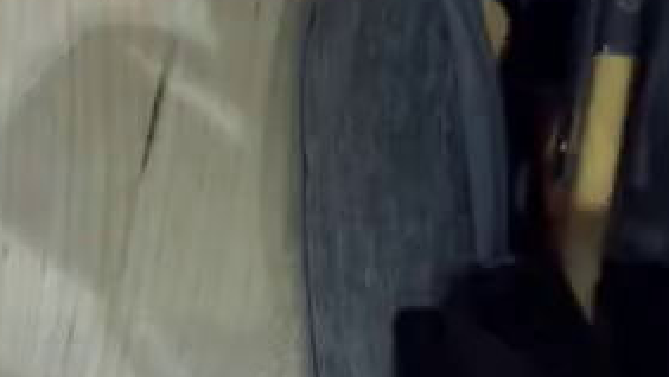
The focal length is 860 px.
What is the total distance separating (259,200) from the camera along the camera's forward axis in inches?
10.49

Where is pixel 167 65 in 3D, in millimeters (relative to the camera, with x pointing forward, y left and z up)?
(254, 48, 36)

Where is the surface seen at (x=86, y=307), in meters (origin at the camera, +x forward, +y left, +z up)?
(0.265, 0.075, -0.036)

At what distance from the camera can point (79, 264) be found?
0.262m

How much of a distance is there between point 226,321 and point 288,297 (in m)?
0.021

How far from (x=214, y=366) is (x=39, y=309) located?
0.183ft

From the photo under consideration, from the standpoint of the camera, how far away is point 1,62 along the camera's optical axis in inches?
9.71

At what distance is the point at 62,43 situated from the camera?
248 mm

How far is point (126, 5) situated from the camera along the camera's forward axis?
0.249 meters

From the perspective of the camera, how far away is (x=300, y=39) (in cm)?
25.8

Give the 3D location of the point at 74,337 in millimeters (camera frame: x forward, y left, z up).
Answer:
(266, 79, -46)

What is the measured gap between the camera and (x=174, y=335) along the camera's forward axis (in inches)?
10.67

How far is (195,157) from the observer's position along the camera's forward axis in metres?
0.261

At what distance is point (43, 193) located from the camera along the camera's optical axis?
0.256m
